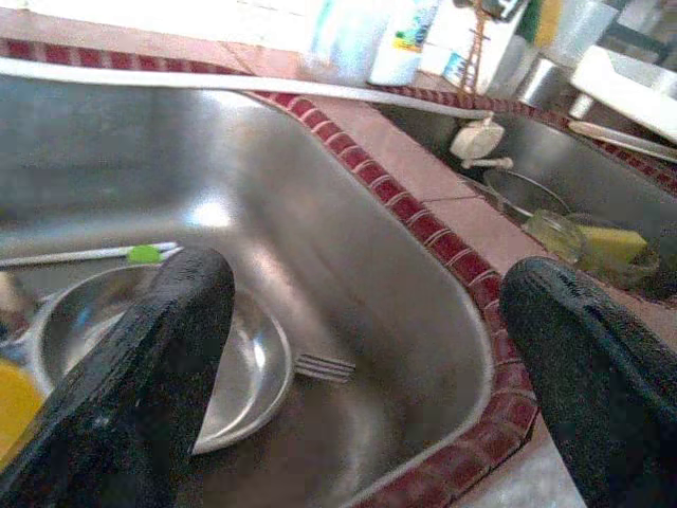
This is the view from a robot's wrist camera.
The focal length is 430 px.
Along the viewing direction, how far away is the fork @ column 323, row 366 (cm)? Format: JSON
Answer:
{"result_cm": 32.5}
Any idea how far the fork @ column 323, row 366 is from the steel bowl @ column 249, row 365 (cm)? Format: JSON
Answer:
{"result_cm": 5.6}
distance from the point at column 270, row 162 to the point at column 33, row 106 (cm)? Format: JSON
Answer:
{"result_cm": 16.7}
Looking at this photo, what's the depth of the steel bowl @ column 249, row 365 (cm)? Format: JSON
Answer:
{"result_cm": 31.7}
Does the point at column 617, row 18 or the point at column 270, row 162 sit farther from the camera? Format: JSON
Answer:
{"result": "point at column 617, row 18"}
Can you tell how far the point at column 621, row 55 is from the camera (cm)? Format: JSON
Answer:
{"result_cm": 63.8}
